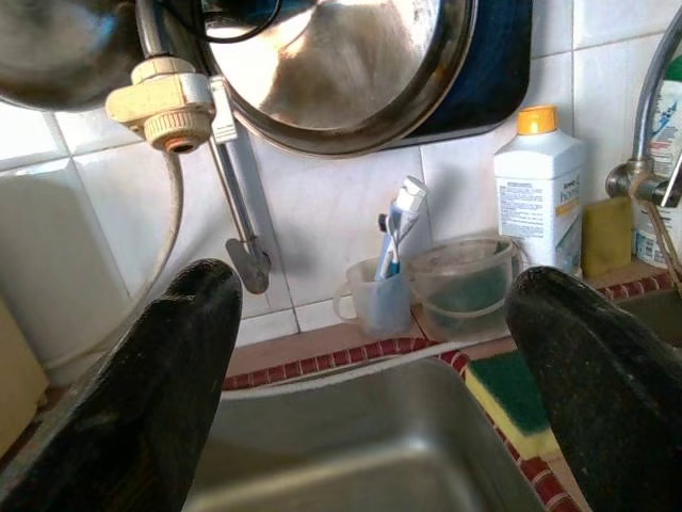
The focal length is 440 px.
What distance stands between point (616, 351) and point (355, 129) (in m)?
0.38

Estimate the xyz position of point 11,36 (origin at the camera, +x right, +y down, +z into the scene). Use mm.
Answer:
(-223, -145, 287)

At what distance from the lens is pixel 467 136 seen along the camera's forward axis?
1.610 feet

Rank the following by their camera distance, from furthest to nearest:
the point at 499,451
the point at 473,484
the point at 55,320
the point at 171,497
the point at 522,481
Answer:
the point at 55,320 → the point at 473,484 → the point at 499,451 → the point at 522,481 → the point at 171,497

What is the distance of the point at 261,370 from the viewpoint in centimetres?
49.1

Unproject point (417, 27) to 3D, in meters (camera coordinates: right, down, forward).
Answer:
(0.063, -0.192, 0.363)

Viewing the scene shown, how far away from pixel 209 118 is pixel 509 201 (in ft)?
1.07

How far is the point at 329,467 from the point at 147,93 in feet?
1.46

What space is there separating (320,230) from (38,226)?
0.31 m

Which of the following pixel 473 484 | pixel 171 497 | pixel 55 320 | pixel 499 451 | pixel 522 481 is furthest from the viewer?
pixel 55 320

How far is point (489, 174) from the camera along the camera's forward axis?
0.52m

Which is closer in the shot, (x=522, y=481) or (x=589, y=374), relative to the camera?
(x=589, y=374)

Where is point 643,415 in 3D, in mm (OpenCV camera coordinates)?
(42, 23, 60)

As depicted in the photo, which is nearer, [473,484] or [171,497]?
[171,497]

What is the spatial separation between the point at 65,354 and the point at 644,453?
0.60m

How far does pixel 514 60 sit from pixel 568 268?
0.744ft

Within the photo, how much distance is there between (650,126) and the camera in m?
0.49

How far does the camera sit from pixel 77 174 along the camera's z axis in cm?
45.5

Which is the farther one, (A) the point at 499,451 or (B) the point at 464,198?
(B) the point at 464,198

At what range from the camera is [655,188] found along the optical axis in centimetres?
48.0

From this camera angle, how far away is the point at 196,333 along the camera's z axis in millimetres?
75

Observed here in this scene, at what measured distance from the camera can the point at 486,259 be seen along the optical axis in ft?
1.46

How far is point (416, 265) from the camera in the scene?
47.5cm
